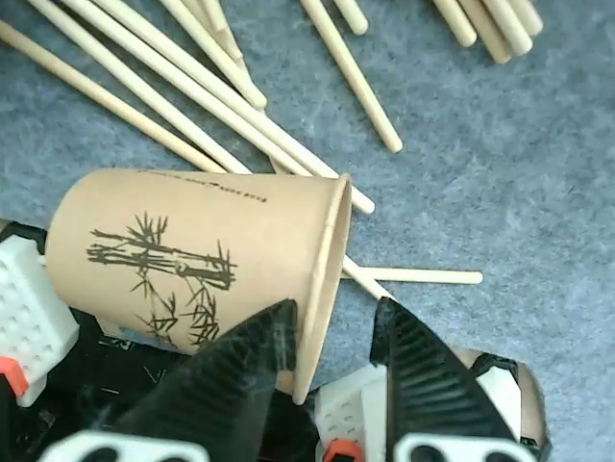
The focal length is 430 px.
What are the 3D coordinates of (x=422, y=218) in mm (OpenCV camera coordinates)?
(43, -6, 182)

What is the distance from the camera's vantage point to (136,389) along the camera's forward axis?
8.91 inches

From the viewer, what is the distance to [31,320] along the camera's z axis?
190mm

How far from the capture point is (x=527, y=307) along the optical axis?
0.20 meters

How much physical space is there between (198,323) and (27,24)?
123 millimetres

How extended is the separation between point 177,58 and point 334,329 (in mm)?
133

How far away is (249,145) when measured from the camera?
0.556ft

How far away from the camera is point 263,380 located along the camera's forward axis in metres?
0.10

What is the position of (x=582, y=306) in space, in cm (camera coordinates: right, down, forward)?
(12.2, 3.4, 20.1)

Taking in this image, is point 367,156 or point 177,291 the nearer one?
point 177,291

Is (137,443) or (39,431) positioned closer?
(137,443)

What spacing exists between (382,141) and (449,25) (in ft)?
0.15

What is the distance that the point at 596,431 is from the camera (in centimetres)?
23.7

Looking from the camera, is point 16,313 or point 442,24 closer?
point 442,24

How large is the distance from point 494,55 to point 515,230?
0.237 ft

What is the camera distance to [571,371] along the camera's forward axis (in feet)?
0.71

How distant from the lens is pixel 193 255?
14.1 centimetres

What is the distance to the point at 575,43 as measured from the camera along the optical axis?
0.15 m

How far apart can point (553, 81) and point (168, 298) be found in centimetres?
15.8

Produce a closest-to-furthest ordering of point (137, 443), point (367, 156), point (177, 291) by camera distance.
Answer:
point (137, 443) < point (177, 291) < point (367, 156)

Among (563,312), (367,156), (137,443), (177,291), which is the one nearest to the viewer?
(137,443)

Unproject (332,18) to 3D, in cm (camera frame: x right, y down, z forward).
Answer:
(0.5, -7.4, 15.1)

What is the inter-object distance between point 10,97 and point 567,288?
24.3 centimetres
